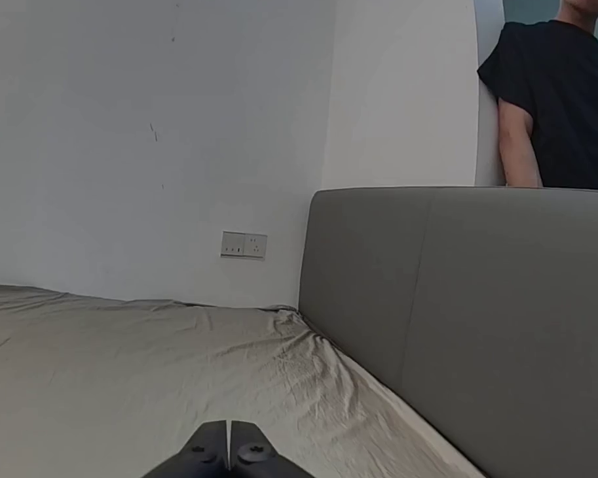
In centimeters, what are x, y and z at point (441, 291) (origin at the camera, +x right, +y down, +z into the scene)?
(29.2, 10.2, 72.1)

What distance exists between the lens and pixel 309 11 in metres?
1.44

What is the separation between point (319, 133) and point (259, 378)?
1024 millimetres

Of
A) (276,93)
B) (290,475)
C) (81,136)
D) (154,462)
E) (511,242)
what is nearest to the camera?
(290,475)

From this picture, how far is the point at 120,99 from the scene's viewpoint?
1.23 meters

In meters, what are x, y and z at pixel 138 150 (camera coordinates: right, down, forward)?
(-0.587, -0.342, 1.273)

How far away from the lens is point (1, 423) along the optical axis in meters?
0.43

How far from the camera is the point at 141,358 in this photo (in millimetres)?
836

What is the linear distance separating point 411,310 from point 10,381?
0.89 metres

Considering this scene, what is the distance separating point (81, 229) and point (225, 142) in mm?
646

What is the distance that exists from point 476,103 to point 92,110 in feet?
4.12

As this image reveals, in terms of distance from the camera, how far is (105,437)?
501mm

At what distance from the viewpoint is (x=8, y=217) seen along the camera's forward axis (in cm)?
111.4

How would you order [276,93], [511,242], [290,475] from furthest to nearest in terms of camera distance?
1. [276,93]
2. [511,242]
3. [290,475]

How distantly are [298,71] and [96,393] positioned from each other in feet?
4.48

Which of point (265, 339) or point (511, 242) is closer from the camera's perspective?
point (511, 242)

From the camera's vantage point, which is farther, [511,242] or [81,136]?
[81,136]

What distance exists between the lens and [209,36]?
4.326 ft

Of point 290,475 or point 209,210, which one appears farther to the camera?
point 209,210

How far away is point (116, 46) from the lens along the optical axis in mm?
1200

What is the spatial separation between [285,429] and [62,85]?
138.4 cm

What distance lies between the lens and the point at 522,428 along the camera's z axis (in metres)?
0.48

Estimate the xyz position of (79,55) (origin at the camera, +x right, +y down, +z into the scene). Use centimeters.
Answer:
(-81.0, -73.5, 115.3)
